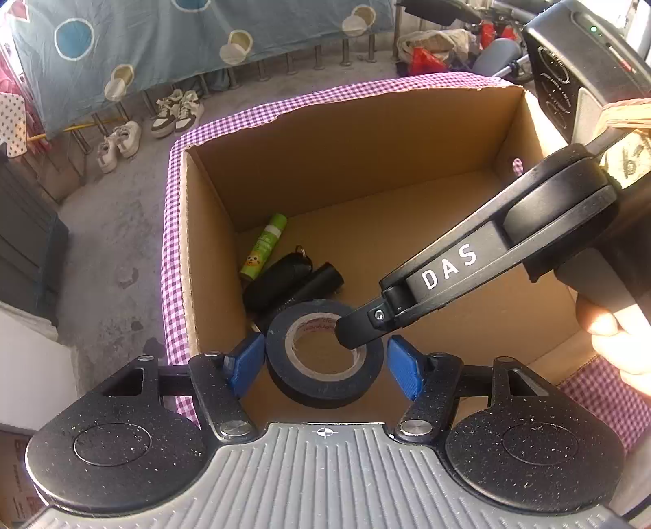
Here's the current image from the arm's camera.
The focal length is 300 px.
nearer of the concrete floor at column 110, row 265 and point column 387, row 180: point column 387, row 180
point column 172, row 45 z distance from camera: 880 millimeters
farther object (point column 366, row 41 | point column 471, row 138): point column 366, row 41
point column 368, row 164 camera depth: 245 millimeters
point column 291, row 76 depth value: 1220 millimeters
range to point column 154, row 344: 679 millimeters
